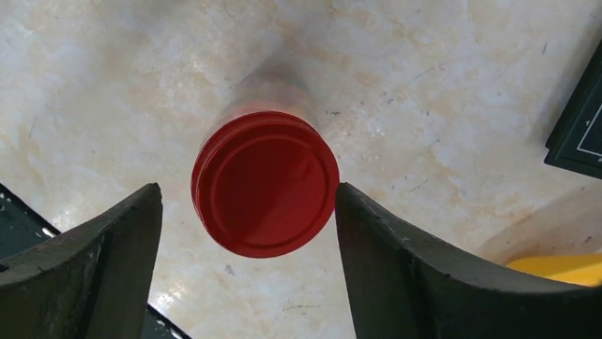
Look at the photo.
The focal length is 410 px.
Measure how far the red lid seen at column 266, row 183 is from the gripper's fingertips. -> 0.8 inches
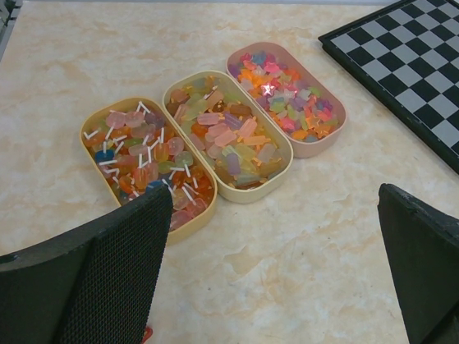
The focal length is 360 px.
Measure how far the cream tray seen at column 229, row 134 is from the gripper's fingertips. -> 12.2 inches
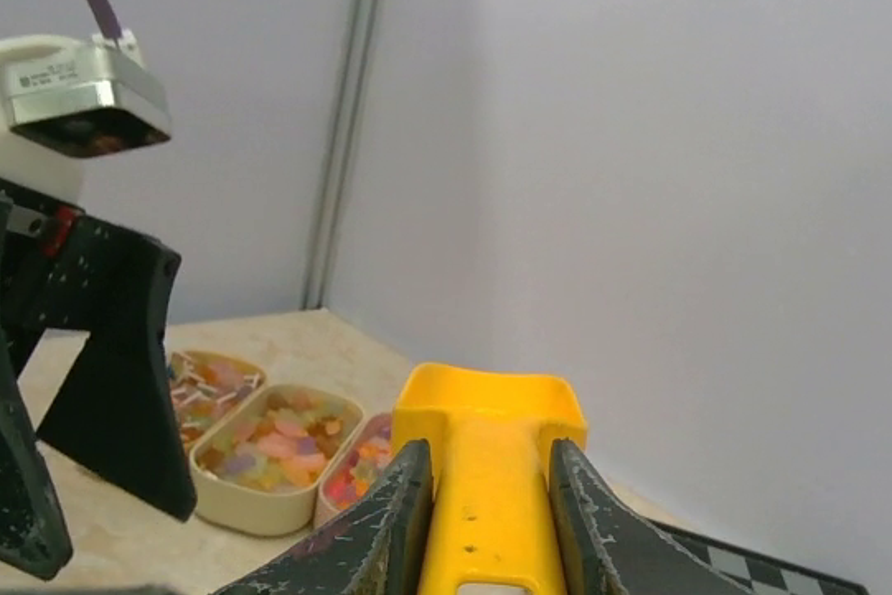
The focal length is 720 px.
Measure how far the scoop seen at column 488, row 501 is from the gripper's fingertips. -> 0.7 inches
